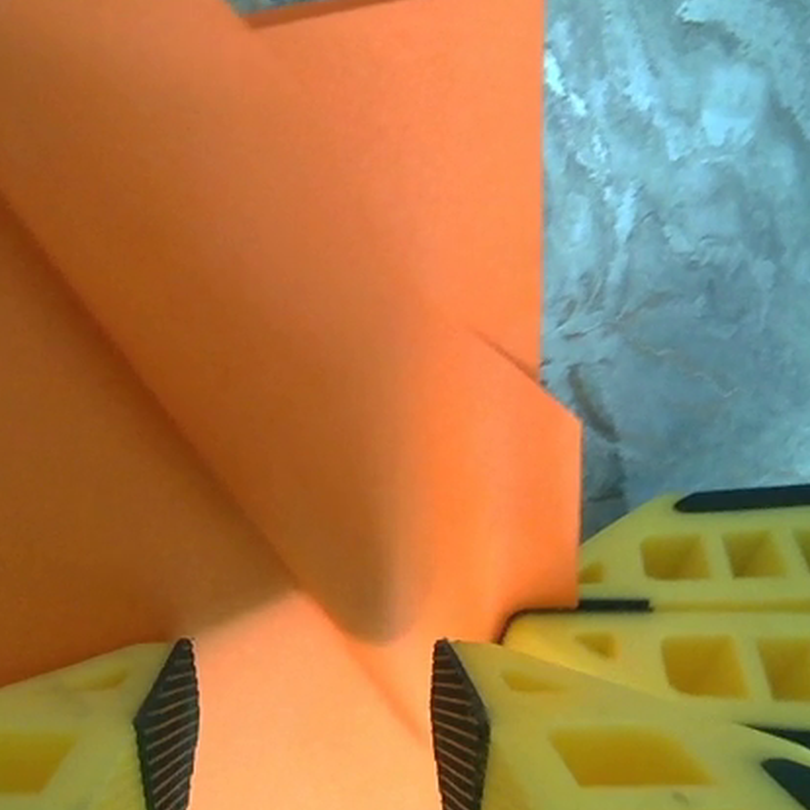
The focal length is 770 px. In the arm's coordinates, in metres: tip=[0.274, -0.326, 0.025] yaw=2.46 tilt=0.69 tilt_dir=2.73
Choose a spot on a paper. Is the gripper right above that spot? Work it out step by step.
Paper: pixel (157, 357)
Going straight down, the gripper lands at: (268, 647)
Offset right in the image: about -0.015 m
Offset up in the image: about 0.042 m
Image right, in the arm's axes = (cos(yaw), sin(yaw)) = (cos(2.46), sin(2.46)) = (-0.777, 0.630)
Image up, in the arm's axes = (-sin(yaw), cos(yaw)) = (-0.630, -0.777)
Move = offset right * image right + offset up * image up = -0.015 * (-0.777, 0.630) + 0.042 * (-0.630, -0.777) = (-0.015, -0.042) m
New position = tip + move = (0.274, -0.326) + (-0.015, -0.042) = (0.259, -0.368) m
Distance to move = sqrt((-0.015)^2 + (-0.042)^2) = 0.045 m
Lined up (within 0.02 m)? 0.045 >= 0.02, so no
